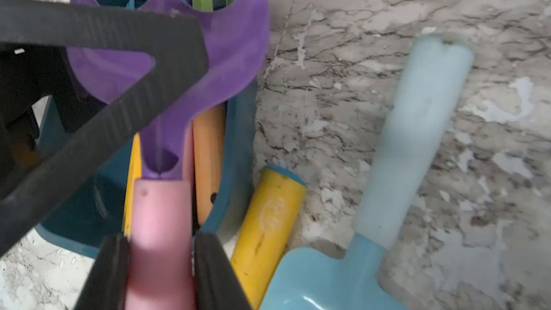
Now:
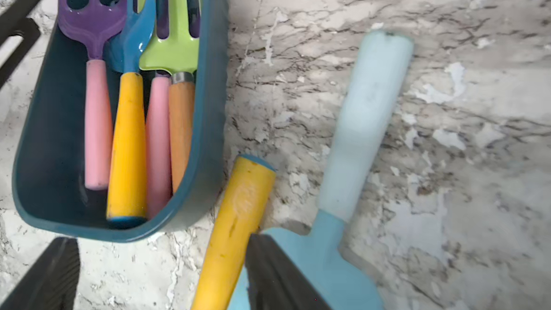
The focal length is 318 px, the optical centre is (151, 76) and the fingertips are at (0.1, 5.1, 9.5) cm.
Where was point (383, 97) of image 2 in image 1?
[436, 113]
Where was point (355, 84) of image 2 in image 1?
[404, 97]
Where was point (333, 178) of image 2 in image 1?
[373, 199]
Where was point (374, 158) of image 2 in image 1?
[421, 180]
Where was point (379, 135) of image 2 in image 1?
[430, 155]
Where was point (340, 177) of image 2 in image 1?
[382, 198]
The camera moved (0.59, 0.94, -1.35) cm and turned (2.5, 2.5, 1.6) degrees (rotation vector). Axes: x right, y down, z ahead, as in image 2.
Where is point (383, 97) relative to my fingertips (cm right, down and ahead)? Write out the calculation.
In image 1: (436, 113)
Lens distortion: small
Corrected for the turn = (436, 113) rotated by (-2.5, -2.5, -1.6) degrees = (414, 118)
Parallax in x = 414 − 383 = 31 px
Pixels from centre = 414 − 151 = 263 px
Depth = (focal length × move right − pixels from centre × move ahead) / parallax = (318 × 0.59 − 263 × (-1.35)) / 31 = (187.62 − (-355.05)) / 31 = 542.67 / 31 = 17.5 cm
Right of the camera = (x − centre x) × depth / focal length = (383 − 151) × 17.5 / 318 = 12.8 cm
Down from the camera = (y − centre y) × depth / focal length = (97 − 76) × 17.5 / 318 = 1.2 cm
Offset = (right, down, depth) − fingertips = (12.8, 1.2, 17.5) − (0.1, 5.1, 9.5) = (12.7, -3.9, 8.0) cm
Between the fingers? no
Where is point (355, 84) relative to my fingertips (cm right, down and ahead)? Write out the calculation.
In image 1: (404, 97)
Lens distortion: small
Corrected for the turn = (404, 97) rotated by (-2.5, -2.5, -1.6) degrees = (384, 103)
Parallax in x = 384 − 355 = 29 px
Pixels from centre = 384 − 151 = 233 px
Depth = (focal length × move right − pixels from centre × move ahead) / parallax = (318 × 0.59 − 233 × (-1.35)) / 29 = (187.62 − (-314.55)) / 29 = 502.17 / 29 = 17.3 cm
Right of the camera = (x − centre x) × depth / focal length = (355 − 151) × 17.3 / 318 = 11.1 cm
Down from the camera = (y − centre y) × depth / focal length = (84 − 76) × 17.3 / 318 = 0.4 cm
Offset = (right, down, depth) − fingertips = (11.1, 0.4, 17.3) − (0.1, 5.1, 9.5) = (11.0, -4.7, 7.8) cm
Between the fingers? no
